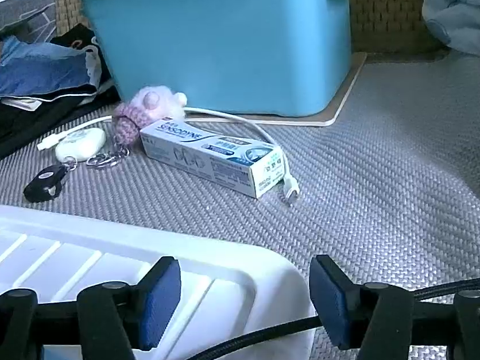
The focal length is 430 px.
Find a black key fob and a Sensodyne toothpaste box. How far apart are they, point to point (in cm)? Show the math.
Black key fob: pixel (43, 187), depth ≈ 30.7 cm
Sensodyne toothpaste box: pixel (248, 166), depth ≈ 25.6 cm
Difference across the image ≈ 15.9 cm
Depth difference = 30.7 - 25.6 = 5.1 cm
Distance = √(difference across the image² + depth difference²) = √(15.9² + 5.1²) = 16.7 cm
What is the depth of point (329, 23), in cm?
34.5
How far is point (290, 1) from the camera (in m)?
0.297
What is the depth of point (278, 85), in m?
0.343
